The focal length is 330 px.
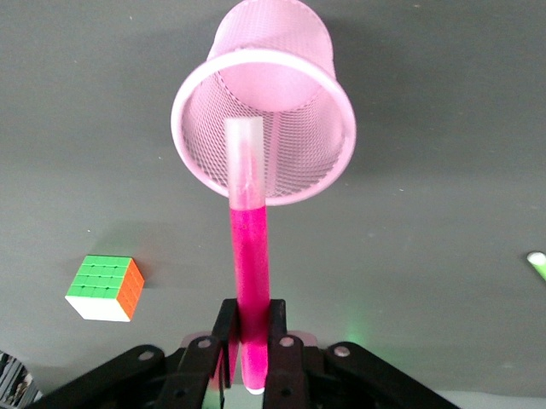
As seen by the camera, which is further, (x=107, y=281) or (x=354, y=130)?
(x=107, y=281)

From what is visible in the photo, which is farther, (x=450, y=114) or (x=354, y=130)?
(x=450, y=114)

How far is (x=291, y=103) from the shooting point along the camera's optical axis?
0.239m

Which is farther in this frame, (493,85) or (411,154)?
(411,154)

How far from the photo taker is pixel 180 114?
0.151m

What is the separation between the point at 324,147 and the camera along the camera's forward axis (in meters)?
0.188

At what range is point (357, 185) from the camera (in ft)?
1.006

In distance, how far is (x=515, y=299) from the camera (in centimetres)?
44.5

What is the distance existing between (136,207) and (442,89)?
11.67 inches

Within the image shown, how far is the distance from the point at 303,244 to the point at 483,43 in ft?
0.801

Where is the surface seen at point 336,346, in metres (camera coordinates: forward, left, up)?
(0.113, -0.021, -0.047)

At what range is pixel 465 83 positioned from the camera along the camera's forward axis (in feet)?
0.758

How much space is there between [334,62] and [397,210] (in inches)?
6.52

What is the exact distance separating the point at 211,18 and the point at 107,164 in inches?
6.61

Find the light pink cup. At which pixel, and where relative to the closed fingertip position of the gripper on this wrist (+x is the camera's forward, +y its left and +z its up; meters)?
(281, 51), offset (-0.038, -0.013, 0.123)

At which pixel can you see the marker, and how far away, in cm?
(252, 264), 13.3 cm

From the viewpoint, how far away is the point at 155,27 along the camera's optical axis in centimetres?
21.2

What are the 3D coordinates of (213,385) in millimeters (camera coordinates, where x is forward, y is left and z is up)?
(102, 19, -55)

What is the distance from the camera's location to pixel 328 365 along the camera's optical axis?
0.109 meters
